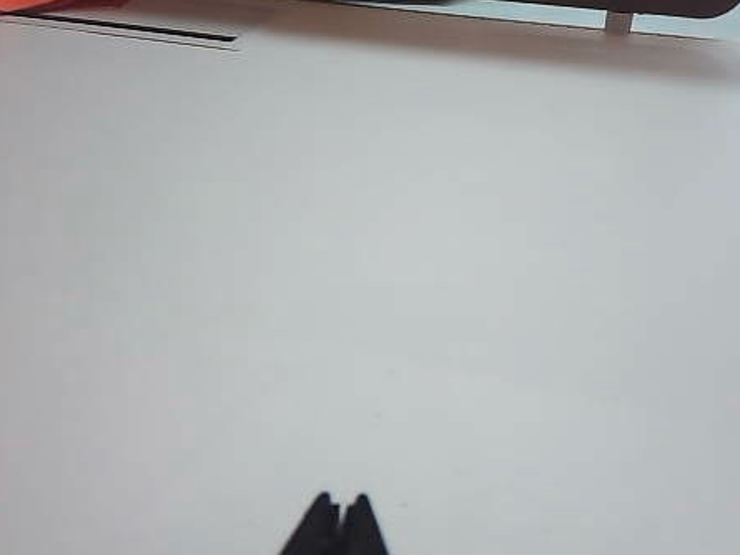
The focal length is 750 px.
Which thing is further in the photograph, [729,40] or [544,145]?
[729,40]

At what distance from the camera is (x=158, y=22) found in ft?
2.294

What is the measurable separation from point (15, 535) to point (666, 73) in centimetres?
54.5

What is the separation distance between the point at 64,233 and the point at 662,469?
0.315m

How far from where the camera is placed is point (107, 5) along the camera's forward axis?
0.737m

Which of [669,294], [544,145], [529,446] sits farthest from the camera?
[544,145]

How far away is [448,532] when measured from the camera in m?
0.259

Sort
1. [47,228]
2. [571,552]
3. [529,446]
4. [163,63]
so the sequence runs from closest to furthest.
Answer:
[571,552]
[529,446]
[47,228]
[163,63]

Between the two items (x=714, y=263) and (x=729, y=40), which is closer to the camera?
(x=714, y=263)

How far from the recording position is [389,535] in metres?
0.259

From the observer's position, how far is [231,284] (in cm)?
37.3

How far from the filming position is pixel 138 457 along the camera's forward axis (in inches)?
11.36

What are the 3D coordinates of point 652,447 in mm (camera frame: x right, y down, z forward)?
(107, 65, 286)

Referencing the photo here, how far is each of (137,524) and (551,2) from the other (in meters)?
0.575

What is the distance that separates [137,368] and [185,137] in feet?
0.732

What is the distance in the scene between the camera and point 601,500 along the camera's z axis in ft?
0.877

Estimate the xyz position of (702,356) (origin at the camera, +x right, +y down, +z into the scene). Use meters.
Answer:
(0.145, 0.035, 0.325)

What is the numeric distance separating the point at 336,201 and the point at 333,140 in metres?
0.080

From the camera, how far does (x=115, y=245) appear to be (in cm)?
40.3

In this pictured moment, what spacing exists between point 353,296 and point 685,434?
158 mm

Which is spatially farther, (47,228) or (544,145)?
(544,145)

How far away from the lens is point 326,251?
39.4 cm

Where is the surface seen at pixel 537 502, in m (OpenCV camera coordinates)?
(0.059, 0.079, 0.267)
